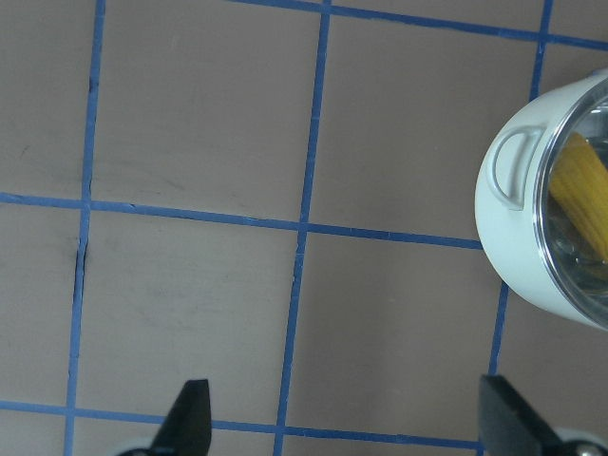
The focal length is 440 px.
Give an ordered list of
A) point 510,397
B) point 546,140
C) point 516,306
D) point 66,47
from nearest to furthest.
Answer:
point 510,397, point 546,140, point 66,47, point 516,306

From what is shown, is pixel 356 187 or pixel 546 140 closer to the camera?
pixel 546 140

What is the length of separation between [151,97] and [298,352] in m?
0.328

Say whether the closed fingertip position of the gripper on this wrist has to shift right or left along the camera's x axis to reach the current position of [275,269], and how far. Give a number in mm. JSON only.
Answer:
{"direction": "left", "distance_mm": 49}

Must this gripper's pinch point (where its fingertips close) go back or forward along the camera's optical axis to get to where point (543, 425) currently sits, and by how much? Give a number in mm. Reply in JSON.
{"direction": "back", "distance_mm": 48}

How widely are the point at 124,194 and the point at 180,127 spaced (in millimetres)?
96

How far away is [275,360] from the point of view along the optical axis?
50.4cm

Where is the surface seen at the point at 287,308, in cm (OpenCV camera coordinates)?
(-2.4, 9.2, 50.0)

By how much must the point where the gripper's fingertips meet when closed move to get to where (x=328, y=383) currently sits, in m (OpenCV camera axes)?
(0.011, 0.122, 0.348)

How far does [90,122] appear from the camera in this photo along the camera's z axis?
18.72 inches

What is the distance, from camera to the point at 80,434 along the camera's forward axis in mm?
502

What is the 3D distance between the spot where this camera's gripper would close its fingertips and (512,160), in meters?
0.312

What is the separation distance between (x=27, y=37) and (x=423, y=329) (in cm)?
54.0

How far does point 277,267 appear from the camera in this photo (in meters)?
0.496

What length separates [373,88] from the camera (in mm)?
485

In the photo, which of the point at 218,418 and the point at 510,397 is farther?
the point at 218,418

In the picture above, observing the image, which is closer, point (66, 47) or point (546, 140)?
point (546, 140)

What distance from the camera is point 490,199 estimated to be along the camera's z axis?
0.423 meters

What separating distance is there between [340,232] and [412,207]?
86mm

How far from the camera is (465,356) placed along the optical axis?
0.512 meters

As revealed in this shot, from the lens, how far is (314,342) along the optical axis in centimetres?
50.4

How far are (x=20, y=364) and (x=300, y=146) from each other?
399 mm

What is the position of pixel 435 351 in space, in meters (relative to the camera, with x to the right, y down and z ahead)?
(0.148, 0.144, 0.511)

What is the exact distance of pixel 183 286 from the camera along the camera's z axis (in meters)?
0.493

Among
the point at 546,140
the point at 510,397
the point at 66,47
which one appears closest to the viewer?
the point at 510,397

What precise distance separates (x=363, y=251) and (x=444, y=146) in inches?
5.83

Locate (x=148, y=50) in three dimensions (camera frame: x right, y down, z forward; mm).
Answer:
(-172, -190, 472)
